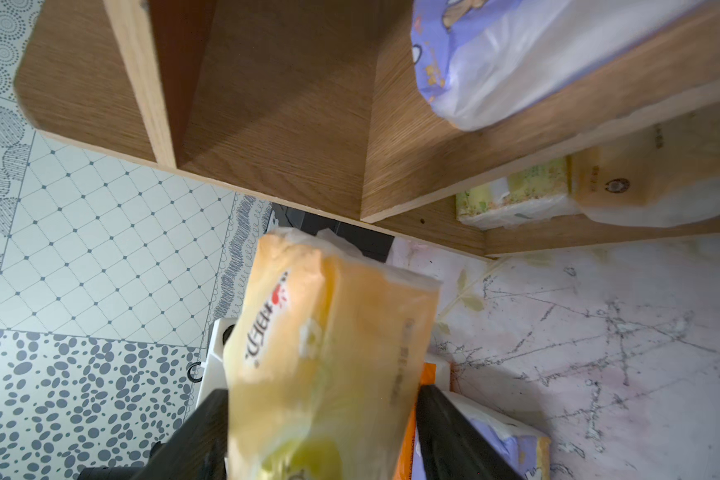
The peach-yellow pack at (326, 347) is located 32 mm from the end effector's fingertips.
